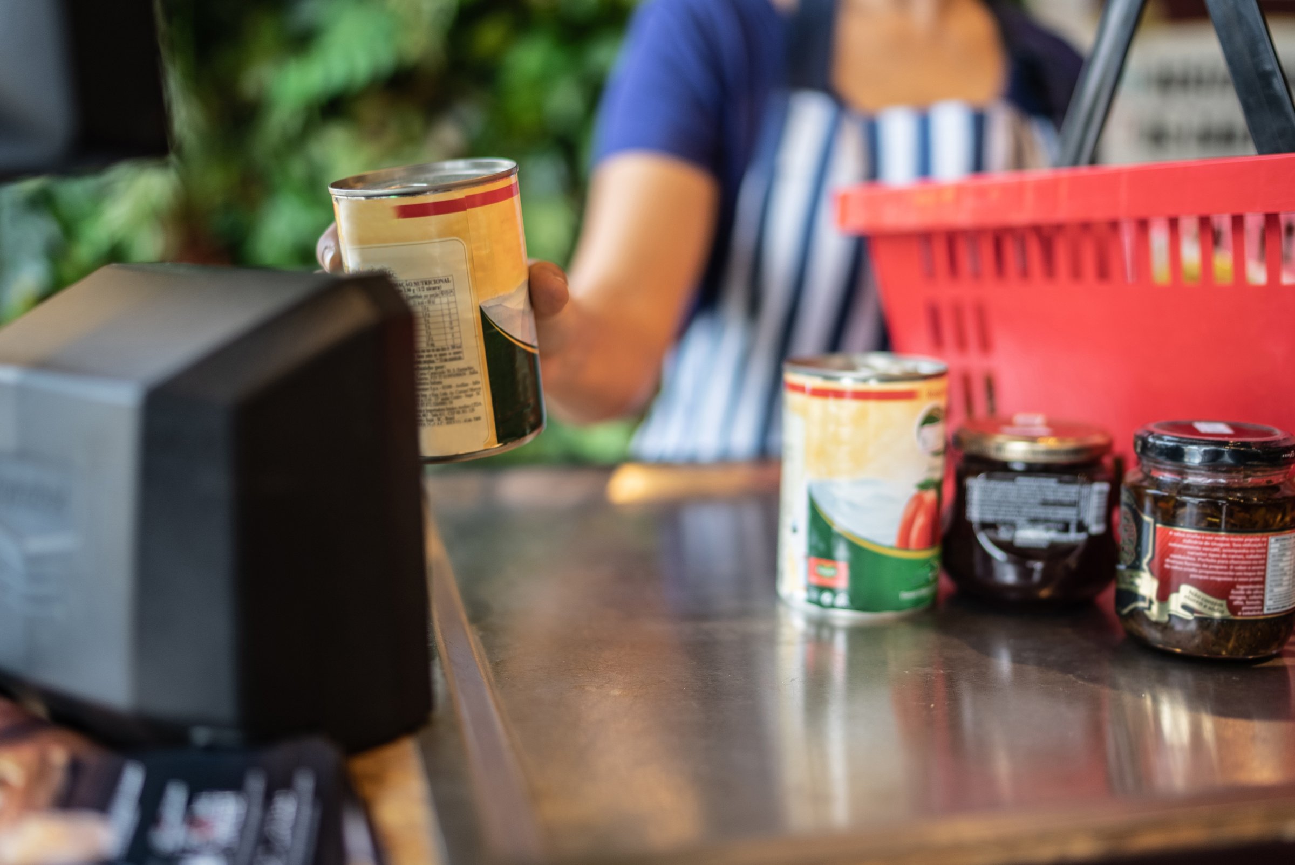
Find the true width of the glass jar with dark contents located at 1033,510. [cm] 8.4
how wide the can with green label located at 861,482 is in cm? 6.8
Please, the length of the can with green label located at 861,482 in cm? 11.6
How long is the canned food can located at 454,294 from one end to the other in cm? 11.7
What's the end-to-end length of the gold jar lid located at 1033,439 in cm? 7.0
